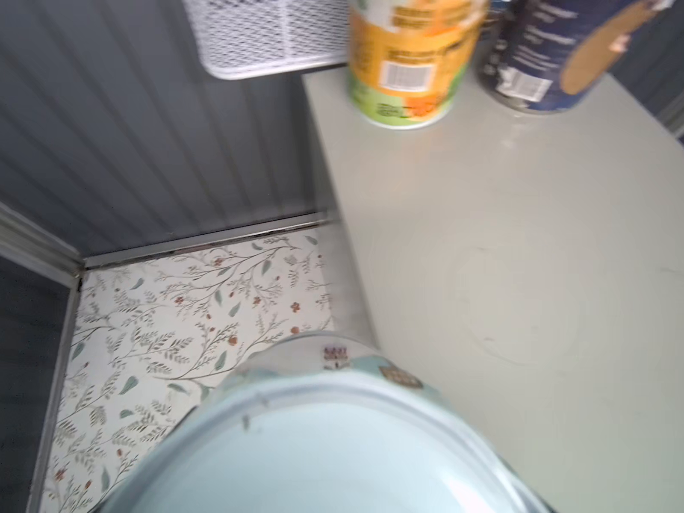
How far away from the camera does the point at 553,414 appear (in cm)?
12.6

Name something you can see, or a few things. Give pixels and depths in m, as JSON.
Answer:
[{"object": "pale-blue-lidded can", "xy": [331, 444], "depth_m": 0.064}]

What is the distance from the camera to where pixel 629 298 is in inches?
5.81

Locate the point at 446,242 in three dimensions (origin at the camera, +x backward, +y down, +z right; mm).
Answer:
(-158, -7, 55)

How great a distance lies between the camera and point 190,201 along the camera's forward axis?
0.500m

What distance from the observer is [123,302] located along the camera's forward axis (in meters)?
0.496

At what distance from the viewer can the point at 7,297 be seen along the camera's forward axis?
428mm

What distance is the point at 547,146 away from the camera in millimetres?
188

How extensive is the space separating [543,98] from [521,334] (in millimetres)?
142

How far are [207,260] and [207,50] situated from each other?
39.7cm

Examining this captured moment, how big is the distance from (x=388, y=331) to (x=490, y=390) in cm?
4.7

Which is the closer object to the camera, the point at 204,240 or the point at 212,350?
the point at 212,350

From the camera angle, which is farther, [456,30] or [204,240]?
[204,240]

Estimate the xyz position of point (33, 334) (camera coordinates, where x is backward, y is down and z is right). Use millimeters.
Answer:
(-459, 127, -540)

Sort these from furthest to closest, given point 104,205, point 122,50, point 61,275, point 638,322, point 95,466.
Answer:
point 61,275, point 104,205, point 95,466, point 122,50, point 638,322

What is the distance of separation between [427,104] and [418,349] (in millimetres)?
135

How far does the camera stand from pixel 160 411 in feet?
1.396

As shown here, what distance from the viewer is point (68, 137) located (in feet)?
1.148
